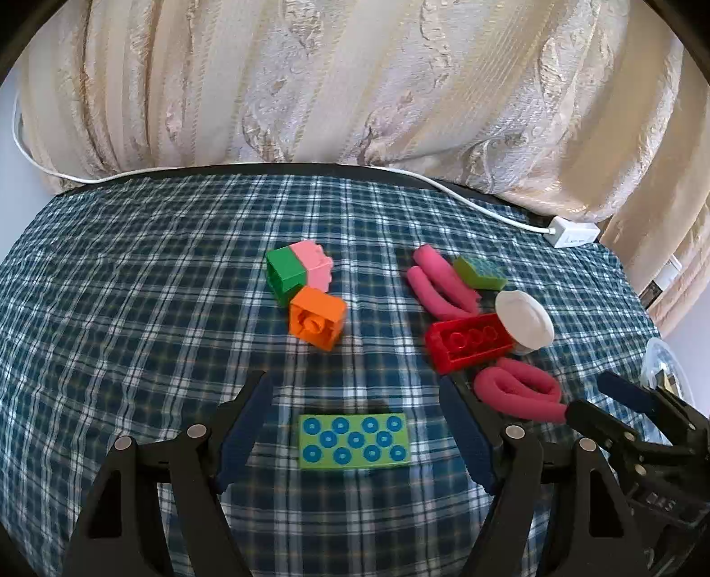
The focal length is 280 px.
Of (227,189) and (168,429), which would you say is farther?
(227,189)

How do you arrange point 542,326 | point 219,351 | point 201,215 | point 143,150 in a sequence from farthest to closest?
point 143,150, point 201,215, point 542,326, point 219,351

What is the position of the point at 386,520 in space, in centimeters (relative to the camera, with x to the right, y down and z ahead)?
(1.7, 12.5, 11.1)

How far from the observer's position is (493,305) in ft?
0.792

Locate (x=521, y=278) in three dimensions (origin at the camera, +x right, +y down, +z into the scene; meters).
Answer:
(0.191, -0.014, 0.280)

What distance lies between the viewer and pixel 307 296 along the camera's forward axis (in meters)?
0.173

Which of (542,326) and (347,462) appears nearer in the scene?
(347,462)

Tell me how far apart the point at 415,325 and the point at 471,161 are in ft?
0.928

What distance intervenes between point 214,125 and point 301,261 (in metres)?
0.287

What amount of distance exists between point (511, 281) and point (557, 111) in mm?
254

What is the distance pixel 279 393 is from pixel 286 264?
88 mm

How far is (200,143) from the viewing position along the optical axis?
1.073 ft

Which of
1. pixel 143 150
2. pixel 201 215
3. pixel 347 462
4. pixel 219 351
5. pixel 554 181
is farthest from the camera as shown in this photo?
pixel 554 181

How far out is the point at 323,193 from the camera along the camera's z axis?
1.069ft

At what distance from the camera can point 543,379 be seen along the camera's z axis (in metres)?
0.171

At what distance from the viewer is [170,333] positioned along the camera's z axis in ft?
0.552

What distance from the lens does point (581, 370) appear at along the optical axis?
20.1 centimetres

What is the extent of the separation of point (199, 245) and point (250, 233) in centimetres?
5.2

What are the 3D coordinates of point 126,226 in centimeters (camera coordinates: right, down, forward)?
(-27.0, -7.8, 24.1)

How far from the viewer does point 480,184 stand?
14.80 inches

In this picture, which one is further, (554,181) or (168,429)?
(554,181)

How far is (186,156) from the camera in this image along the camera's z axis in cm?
34.1

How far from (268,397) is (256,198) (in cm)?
26.1
